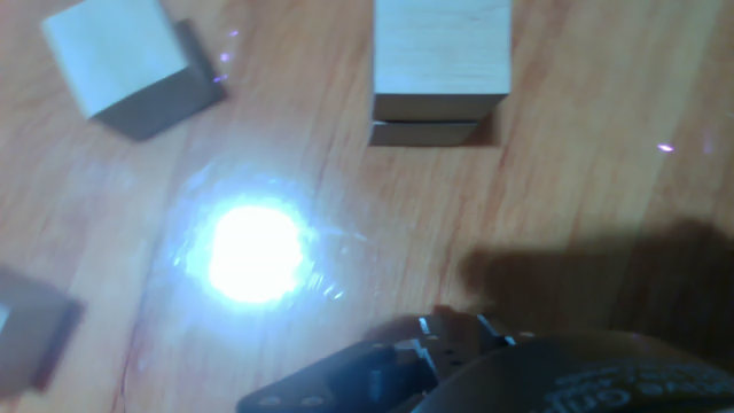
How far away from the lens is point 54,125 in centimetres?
27.9

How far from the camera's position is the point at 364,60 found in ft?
0.946

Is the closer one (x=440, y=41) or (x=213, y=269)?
(x=440, y=41)

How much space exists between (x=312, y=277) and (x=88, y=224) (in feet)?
0.395

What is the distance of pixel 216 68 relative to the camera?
28.5cm

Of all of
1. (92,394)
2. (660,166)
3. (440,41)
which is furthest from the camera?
(660,166)

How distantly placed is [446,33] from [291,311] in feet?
0.528

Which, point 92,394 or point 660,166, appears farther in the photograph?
point 660,166

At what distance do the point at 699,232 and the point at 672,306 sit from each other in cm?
4.4

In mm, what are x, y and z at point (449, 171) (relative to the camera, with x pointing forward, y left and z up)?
(285, -41, 20)

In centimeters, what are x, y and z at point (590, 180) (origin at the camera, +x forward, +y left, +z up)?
(28.8, -11.9, 1.6)

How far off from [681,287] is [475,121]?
15.6 cm

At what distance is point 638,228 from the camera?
0.940 feet

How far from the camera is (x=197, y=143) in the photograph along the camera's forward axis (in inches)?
11.05

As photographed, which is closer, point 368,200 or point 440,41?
point 440,41

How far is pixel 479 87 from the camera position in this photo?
0.192 m

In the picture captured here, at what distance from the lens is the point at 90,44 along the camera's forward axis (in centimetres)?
23.5

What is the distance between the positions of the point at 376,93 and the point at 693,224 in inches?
8.13

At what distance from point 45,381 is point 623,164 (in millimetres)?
327

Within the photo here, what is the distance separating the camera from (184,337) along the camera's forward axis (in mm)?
270

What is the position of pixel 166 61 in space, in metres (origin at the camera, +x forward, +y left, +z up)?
(0.236, 0.094, 0.067)

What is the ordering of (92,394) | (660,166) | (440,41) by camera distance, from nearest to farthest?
(440,41), (92,394), (660,166)

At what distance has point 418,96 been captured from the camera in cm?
19.6
